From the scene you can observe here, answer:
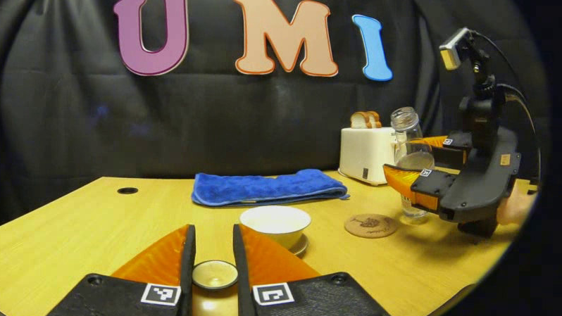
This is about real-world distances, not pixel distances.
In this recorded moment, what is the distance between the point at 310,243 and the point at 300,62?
55.4 cm

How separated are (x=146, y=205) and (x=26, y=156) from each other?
0.45 meters

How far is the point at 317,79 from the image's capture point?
649 mm

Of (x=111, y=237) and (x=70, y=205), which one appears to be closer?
(x=111, y=237)

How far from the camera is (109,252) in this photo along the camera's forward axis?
20.1 centimetres

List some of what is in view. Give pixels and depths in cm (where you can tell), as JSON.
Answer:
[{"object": "white toaster", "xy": [366, 153], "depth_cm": 56.9}, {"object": "pale wooden worktop", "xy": [60, 243], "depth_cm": 16.9}, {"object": "white teacup", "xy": [275, 224], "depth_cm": 26.0}, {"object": "teacup lid", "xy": [215, 274]}, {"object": "folded blue towel", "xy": [267, 187], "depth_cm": 44.7}, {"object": "round coaster", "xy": [371, 225], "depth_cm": 33.2}]

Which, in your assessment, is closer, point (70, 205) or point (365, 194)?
point (70, 205)

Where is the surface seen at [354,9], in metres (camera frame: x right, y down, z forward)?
(0.334, -0.596, 0.650)

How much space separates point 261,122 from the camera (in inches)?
24.65

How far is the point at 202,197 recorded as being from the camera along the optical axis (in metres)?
0.42

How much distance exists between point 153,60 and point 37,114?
1.335ft

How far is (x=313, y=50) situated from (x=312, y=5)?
195 millimetres

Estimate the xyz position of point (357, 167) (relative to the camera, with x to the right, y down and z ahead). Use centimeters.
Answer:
(21.7, 3.4, 61.3)

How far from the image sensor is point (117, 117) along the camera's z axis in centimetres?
49.5

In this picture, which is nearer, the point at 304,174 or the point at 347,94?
the point at 304,174

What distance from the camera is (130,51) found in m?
0.45

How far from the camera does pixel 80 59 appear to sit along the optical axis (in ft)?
1.31

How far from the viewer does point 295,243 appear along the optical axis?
0.864 ft
